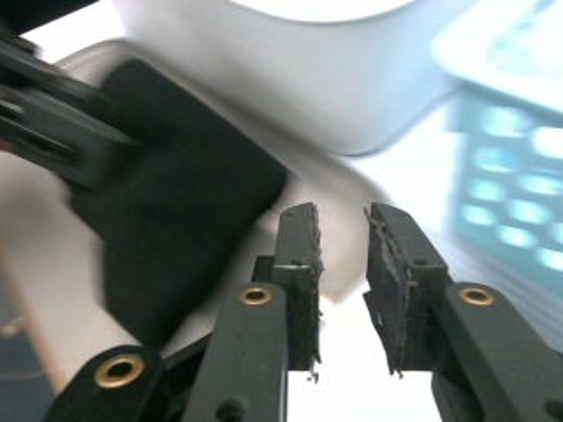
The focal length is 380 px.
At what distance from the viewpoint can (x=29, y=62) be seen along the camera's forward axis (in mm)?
165

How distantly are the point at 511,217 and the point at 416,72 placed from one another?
8.3cm

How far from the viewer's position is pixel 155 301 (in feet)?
0.475

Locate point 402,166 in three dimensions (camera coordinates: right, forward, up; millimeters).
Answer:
(62, 193, 23)

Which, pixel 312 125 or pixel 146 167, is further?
pixel 312 125

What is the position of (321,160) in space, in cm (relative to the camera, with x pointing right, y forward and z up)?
(2.1, 20.2, 2.7)

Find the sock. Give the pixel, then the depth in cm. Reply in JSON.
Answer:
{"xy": [175, 218], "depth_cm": 14.7}

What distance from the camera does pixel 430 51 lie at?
0.171 meters

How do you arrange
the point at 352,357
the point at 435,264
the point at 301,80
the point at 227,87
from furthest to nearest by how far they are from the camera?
1. the point at 227,87
2. the point at 301,80
3. the point at 352,357
4. the point at 435,264

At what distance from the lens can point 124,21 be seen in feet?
1.043

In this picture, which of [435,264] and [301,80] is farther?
[301,80]

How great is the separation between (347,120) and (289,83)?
0.109ft

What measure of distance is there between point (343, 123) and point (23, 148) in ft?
0.425

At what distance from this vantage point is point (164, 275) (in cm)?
14.5

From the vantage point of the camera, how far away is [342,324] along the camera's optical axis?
0.148m

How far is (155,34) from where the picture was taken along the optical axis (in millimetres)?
278

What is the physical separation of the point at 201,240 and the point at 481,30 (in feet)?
0.386

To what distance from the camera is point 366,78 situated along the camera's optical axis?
0.160 metres
